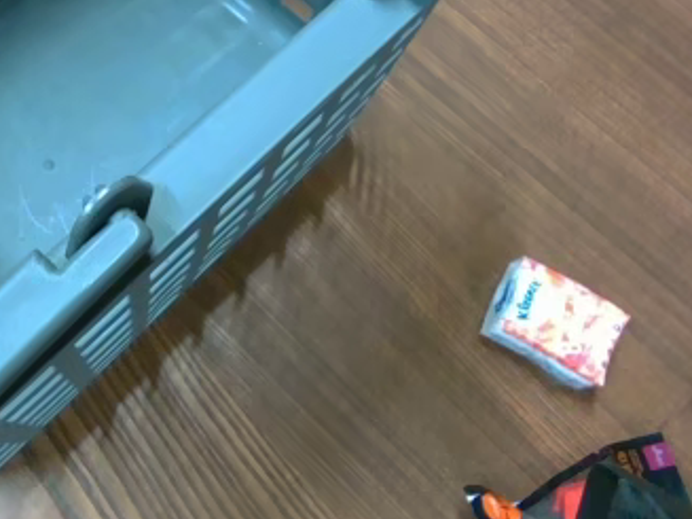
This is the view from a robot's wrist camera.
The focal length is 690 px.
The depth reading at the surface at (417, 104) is 49.3cm.
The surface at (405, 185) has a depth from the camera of 46.9cm.
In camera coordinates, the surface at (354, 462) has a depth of 40.2cm.
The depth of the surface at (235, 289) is 42.0cm.
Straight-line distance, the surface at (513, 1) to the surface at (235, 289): 31.2cm.
